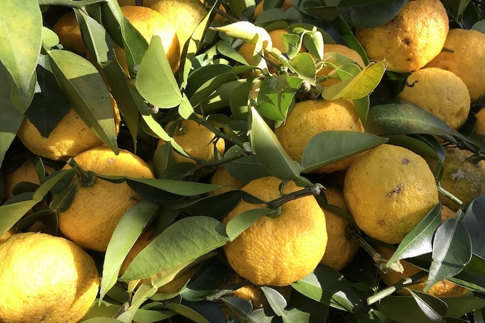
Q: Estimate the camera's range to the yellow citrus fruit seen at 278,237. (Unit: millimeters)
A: The yellow citrus fruit seen at 278,237 sits about 392 mm away.
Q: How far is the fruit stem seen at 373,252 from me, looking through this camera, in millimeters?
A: That's 425 mm.
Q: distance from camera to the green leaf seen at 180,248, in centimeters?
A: The depth is 38.2 cm.
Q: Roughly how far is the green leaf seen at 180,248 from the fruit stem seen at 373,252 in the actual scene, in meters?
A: It's about 0.140 m.
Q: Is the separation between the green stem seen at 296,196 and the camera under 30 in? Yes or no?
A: yes
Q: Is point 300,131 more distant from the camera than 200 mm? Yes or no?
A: yes
